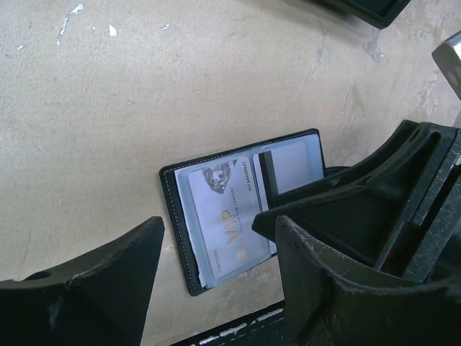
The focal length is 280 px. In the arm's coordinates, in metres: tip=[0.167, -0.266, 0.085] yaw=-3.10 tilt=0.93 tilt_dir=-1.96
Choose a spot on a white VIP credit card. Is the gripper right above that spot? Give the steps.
White VIP credit card: pixel (223, 189)
Where the gripper would land: (179, 208)
Offset right in the image ≈ 0.035 m
Offset up in the image ≈ 0.014 m
Image right, in the arm's axes = (cos(yaw), sin(yaw)) = (cos(-3.10), sin(-3.10)) = (-0.999, -0.042)
Image up, in the arm's axes = (-sin(yaw), cos(yaw)) = (0.042, -0.999)
Move = offset right × image right + offset up × image up = 0.035 × (-0.999, -0.042) + 0.014 × (0.042, -0.999) = (-0.034, -0.015) m
New position = tip + move = (0.167, -0.266) + (-0.034, -0.015) = (0.133, -0.281) m
Distance to move = √((-0.034)² + (-0.015)²) = 0.037 m
Lined up (within 0.02 m)? 0.037 ≥ 0.02, so no
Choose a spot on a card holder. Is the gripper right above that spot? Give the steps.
Card holder: pixel (168, 178)
Where the gripper would land: (179, 208)
Offset right in the image ≈ -0.008 m
Offset up in the image ≈ 0.022 m
Image right, in the arm's axes = (cos(yaw), sin(yaw)) = (cos(-3.10), sin(-3.10)) = (-0.999, -0.042)
Image up, in the arm's axes = (-sin(yaw), cos(yaw)) = (0.042, -0.999)
Move = offset right × image right + offset up × image up = -0.008 × (-0.999, -0.042) + 0.022 × (0.042, -0.999) = (0.009, -0.022) m
New position = tip + move = (0.167, -0.266) + (0.009, -0.022) = (0.176, -0.288) m
Distance to move = √(0.009² + (-0.022)²) = 0.024 m
Lined up (within 0.02 m)? 0.024 ≥ 0.02, so no
